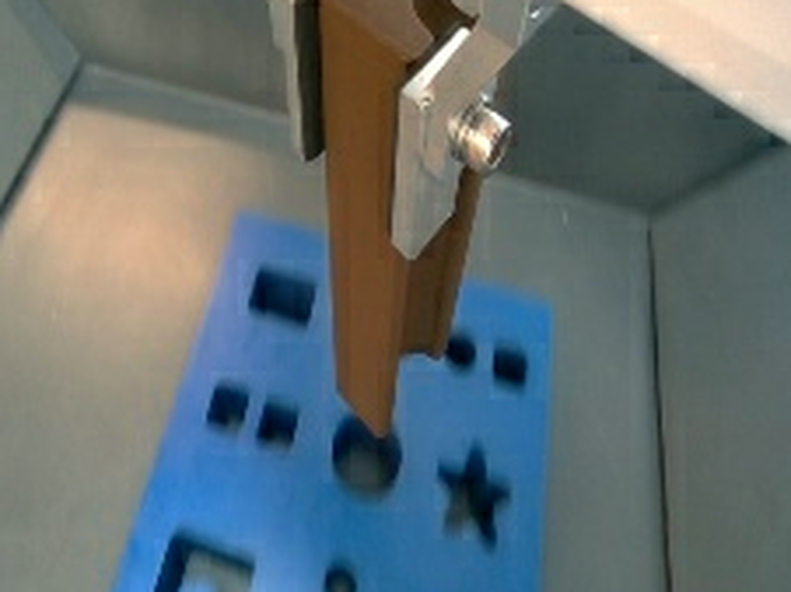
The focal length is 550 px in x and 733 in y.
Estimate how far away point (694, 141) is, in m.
0.415
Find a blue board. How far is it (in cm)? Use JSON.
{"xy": [288, 565], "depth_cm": 30.5}
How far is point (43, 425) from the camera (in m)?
0.383
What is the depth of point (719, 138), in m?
0.406
